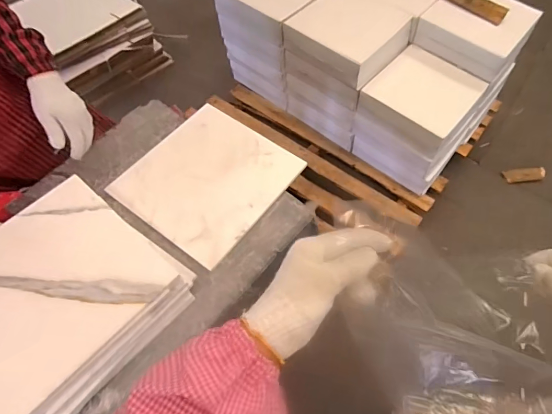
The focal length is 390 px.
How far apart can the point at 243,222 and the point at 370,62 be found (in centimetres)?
72.1

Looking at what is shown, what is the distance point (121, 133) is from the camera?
963mm

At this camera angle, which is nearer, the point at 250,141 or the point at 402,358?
the point at 402,358

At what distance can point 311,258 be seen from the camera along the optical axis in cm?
35.8

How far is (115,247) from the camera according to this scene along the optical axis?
30.14 inches

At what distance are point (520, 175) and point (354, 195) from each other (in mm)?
719

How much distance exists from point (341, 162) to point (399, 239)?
0.370m

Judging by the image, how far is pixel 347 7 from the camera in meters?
1.328

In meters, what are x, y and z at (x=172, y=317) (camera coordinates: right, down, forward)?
(-0.171, 0.187, 0.727)

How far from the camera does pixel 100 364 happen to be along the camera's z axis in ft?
2.161

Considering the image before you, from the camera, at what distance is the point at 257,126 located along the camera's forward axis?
1.659 m

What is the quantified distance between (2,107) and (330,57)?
2.789 ft

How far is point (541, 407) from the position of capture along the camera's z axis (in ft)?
1.478

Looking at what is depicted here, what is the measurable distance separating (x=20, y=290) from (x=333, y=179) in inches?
39.36

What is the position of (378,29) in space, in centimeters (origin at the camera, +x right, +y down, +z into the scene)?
(34.7, -59.9, 123.8)

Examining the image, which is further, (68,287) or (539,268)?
(68,287)

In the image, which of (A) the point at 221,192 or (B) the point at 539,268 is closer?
(B) the point at 539,268

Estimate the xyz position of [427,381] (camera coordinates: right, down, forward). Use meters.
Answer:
(0.158, 0.179, 0.397)

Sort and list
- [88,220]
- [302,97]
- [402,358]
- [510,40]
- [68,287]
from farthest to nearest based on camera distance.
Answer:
[302,97] > [510,40] > [88,220] > [68,287] > [402,358]

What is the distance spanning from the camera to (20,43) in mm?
768

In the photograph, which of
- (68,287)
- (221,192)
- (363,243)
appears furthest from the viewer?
(221,192)

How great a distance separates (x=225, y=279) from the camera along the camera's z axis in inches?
30.43

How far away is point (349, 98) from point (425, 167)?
0.347 m
